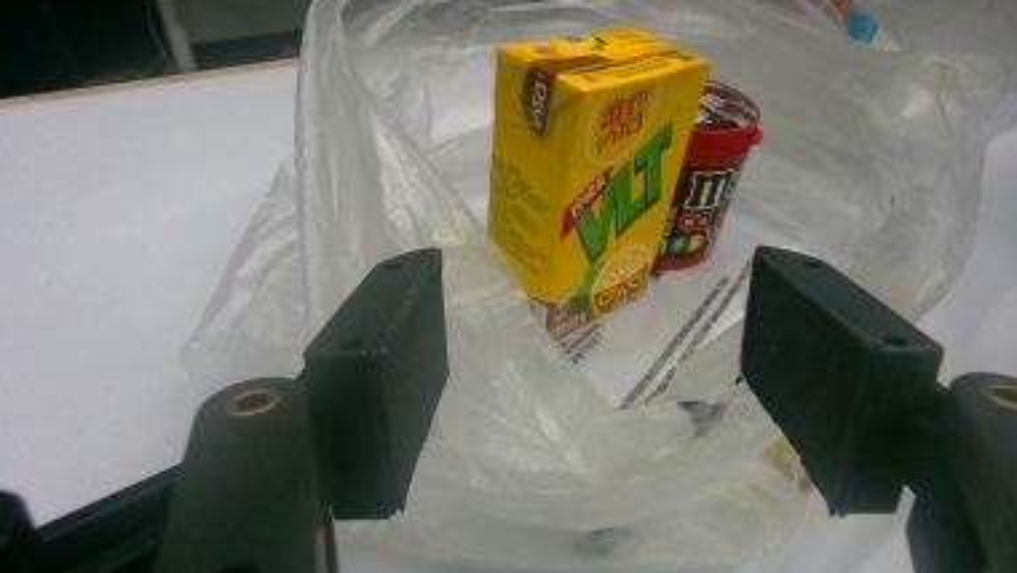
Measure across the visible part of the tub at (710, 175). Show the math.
Actual size ≈ 8.2 cm
Edge pixels: (688, 267), (738, 92)
Size in the image = √((738 − 688)² + (267 − 92)²) = 182 px
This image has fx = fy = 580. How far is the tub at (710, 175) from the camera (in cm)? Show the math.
Depth = focal length × actual size / size in the image = 580 × 8.2 / 182 = 26.1 cm
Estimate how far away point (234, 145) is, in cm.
32.8
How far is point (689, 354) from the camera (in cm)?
24.3
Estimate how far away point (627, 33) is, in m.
0.207
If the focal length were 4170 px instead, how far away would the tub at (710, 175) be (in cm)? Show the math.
Depth = focal length × actual size / size in the image = 4170 × 8.2 / 182 = 187.9 cm
